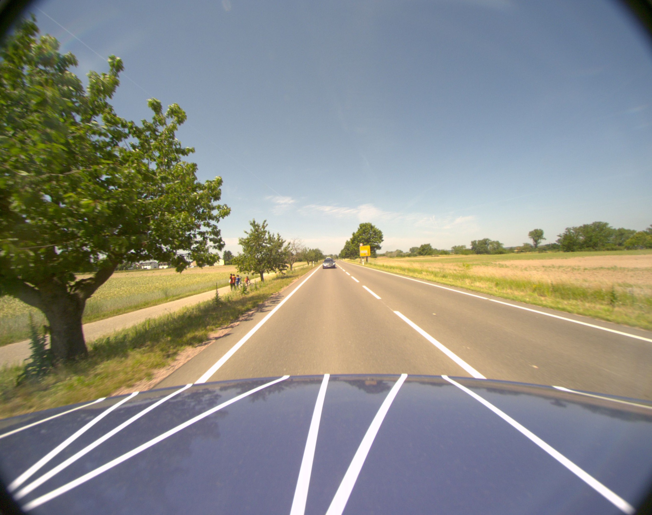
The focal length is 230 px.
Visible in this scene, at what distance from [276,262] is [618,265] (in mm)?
37166

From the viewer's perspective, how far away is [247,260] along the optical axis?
63.0 ft

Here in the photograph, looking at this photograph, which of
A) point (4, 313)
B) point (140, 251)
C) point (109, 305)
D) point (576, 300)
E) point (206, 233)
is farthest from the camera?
point (109, 305)

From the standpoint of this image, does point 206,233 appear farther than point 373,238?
No

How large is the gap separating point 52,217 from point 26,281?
50.3 inches

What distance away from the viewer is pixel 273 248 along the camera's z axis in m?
18.7

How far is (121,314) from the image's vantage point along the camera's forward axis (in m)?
12.7

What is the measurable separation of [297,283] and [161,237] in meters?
10.8

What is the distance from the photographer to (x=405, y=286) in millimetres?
12371

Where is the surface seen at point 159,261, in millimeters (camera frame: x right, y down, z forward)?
(-4393, 44, 6001)

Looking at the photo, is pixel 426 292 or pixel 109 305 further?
pixel 109 305

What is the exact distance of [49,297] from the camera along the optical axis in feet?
15.4

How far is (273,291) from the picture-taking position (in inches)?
473

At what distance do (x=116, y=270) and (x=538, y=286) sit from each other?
12956 mm

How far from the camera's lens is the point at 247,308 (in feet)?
26.1

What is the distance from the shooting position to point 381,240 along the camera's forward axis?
2266 inches

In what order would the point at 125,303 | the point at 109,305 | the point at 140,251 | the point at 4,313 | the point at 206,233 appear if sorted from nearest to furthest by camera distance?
the point at 140,251
the point at 206,233
the point at 4,313
the point at 109,305
the point at 125,303

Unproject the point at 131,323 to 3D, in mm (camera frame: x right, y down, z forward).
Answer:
(-9485, 3054, 11100)

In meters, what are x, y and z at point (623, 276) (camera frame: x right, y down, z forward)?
(22.51, 1.27, 17.38)

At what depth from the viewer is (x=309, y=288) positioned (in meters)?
12.5

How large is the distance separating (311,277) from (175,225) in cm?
1539

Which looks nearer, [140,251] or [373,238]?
[140,251]

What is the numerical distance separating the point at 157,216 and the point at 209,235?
1216 mm
